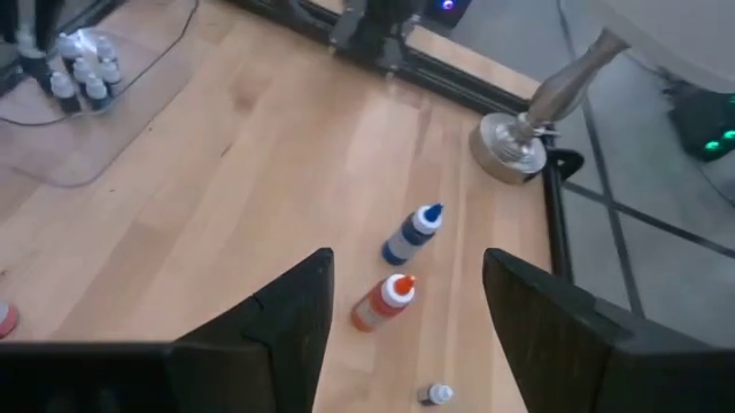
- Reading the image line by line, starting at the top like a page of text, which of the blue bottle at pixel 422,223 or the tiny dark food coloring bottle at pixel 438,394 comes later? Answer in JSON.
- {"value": "the tiny dark food coloring bottle"}
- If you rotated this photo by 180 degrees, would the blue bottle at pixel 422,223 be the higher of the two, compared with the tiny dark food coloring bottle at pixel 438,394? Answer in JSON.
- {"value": "no"}
